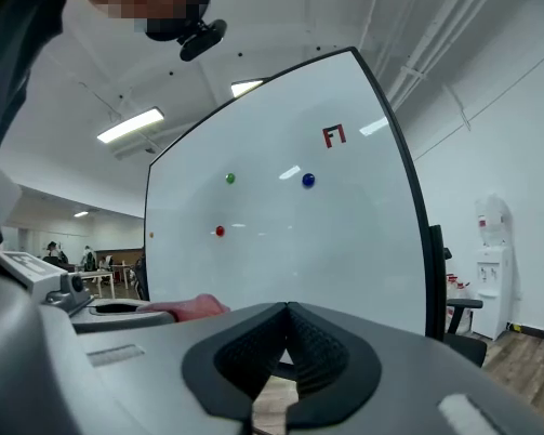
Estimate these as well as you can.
Report the point-to-point distance between pixel (181, 120) and pixel (312, 146).
1: 5.211 m
2: 18.881 m
3: 2.737 m
4: 9.919 m
3
I'd like the distance from the camera to pixel (355, 221).
1: 0.529 m
2: 0.295 m
2
Compare the depth of pixel (377, 132) and pixel (194, 145); which is closer to the camera?
1: pixel (377, 132)
2: pixel (194, 145)
1
